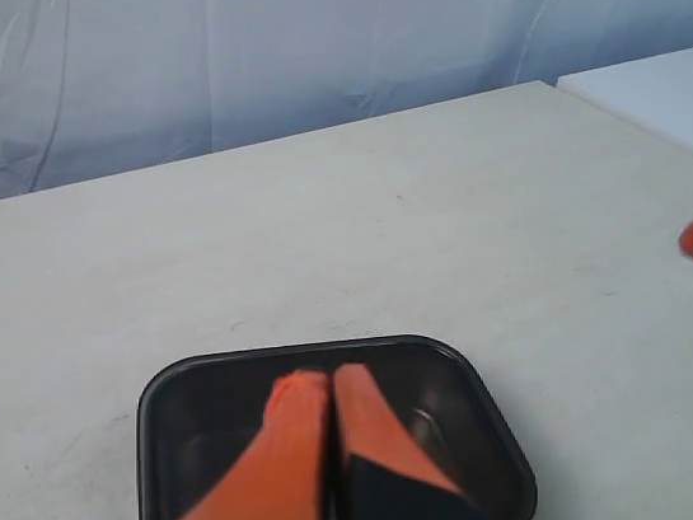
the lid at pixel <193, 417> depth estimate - 42 centimeters
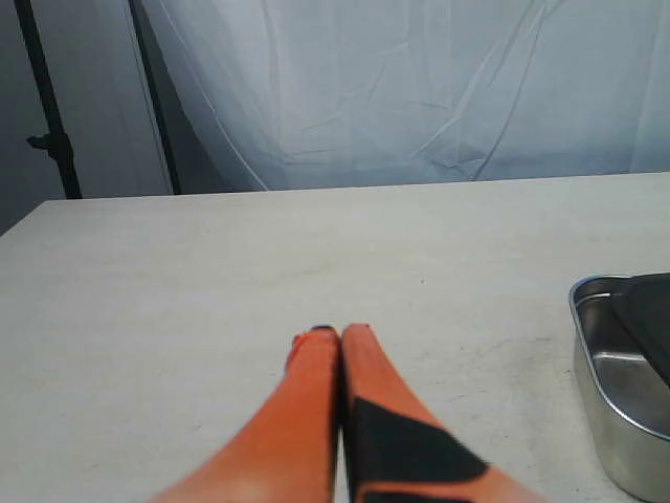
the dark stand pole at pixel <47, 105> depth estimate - 66 centimeters
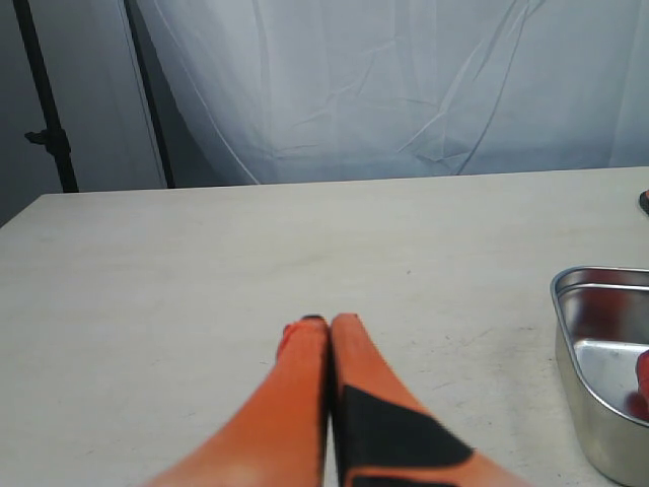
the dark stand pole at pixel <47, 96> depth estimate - 66 centimeters
